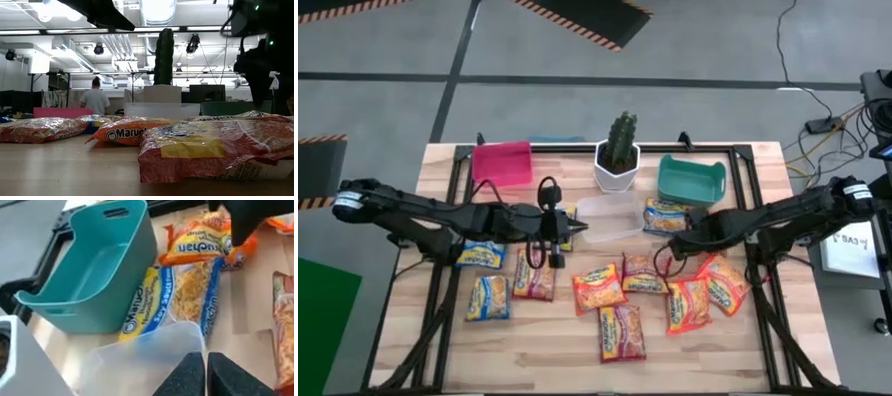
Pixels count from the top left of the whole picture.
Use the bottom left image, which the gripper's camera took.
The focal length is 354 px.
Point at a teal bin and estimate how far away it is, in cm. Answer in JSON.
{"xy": [95, 253], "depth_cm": 58.3}
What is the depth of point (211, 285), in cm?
41.8
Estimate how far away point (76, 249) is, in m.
0.56
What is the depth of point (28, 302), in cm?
45.0
